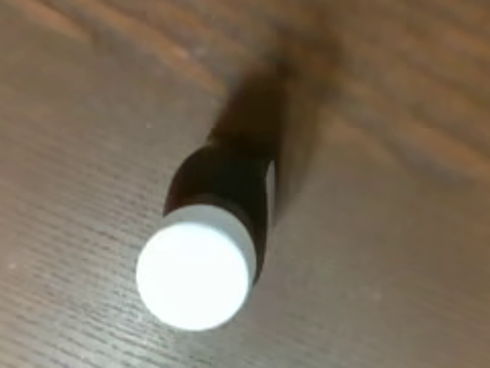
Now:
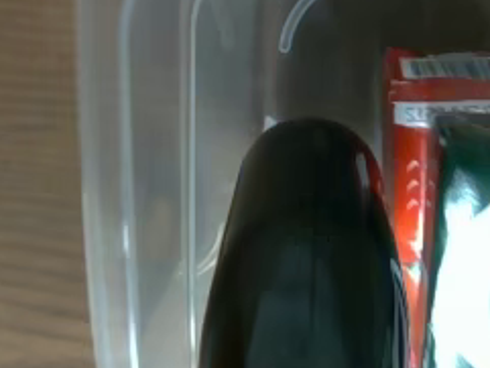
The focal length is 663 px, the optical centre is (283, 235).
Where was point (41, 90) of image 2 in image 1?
out of view
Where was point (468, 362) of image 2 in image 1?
out of view
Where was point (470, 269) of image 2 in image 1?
out of view
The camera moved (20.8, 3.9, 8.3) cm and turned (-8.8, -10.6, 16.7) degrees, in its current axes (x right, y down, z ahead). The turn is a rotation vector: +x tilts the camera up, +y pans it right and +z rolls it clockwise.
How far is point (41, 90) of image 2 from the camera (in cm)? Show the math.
In image 1: out of view, so can't triangulate
Estimated depth ≈ 19.7 cm
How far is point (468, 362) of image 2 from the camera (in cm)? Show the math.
In image 1: out of view, so can't triangulate
Estimated depth ≈ 14.1 cm
